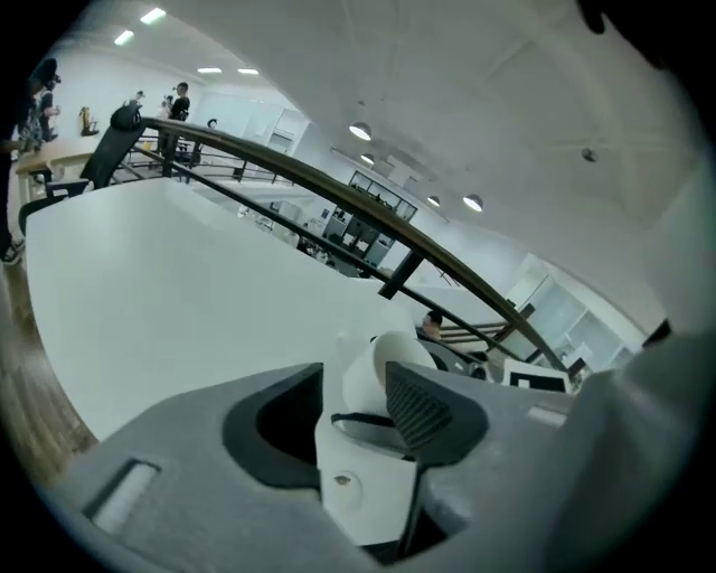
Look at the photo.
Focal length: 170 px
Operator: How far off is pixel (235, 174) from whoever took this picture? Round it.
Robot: Roughly 255 centimetres
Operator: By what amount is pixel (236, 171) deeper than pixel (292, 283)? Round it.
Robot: Roughly 214 centimetres
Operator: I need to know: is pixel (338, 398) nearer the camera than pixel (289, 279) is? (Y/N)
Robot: Y
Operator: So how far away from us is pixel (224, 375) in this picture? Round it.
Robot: Roughly 18 centimetres
